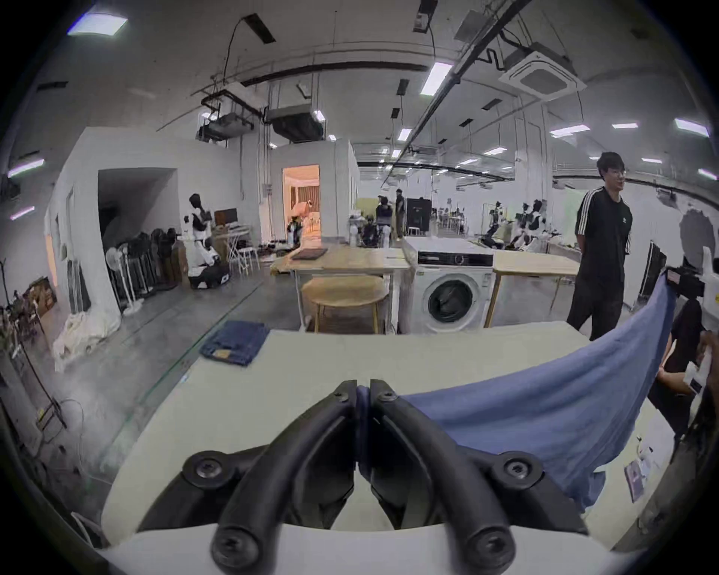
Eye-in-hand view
Prompt: which one is more distant pixel <273, 189> or pixel <258, 273>
Response: pixel <273, 189>

Prompt: At what distance from the camera does pixel <379, 262> appear? In metres, please.
Response: 1.46 metres

Prompt: Say the depth of pixel <280, 256>. In metres, please.
Response: 3.61 metres

